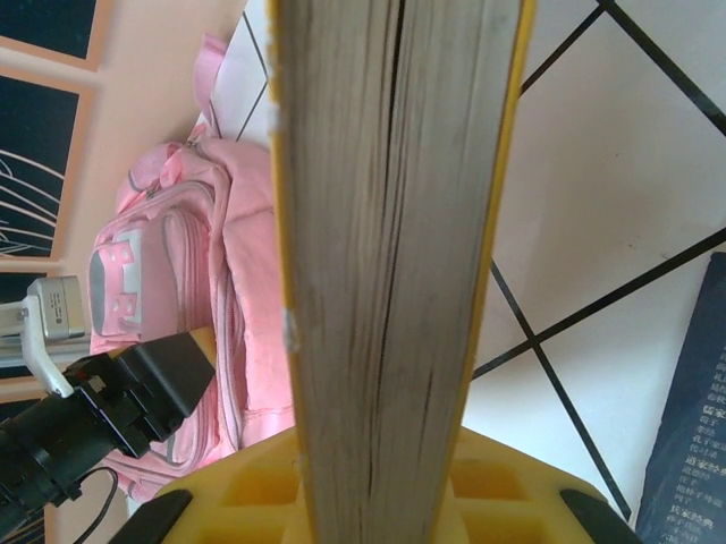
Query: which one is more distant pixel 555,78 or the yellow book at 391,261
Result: Pixel 555,78
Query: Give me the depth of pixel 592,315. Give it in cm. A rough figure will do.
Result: 18 cm
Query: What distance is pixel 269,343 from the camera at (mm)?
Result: 299 mm
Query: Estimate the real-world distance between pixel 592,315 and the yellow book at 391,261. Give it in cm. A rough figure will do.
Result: 16 cm
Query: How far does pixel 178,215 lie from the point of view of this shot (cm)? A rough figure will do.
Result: 38 cm
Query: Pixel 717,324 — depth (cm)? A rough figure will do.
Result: 15 cm
